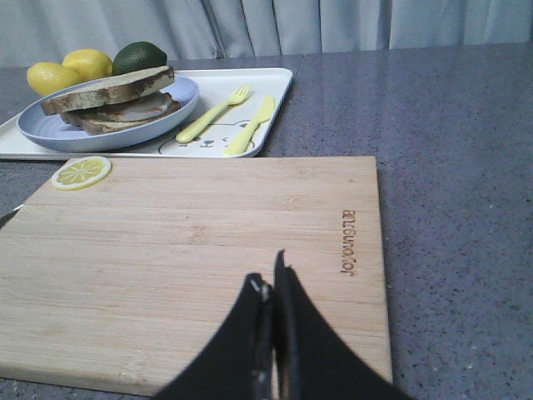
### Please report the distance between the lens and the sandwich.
~0.462 metres.

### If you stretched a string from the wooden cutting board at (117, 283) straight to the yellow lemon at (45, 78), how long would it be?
~0.437 metres.

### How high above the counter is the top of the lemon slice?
~0.021 metres.

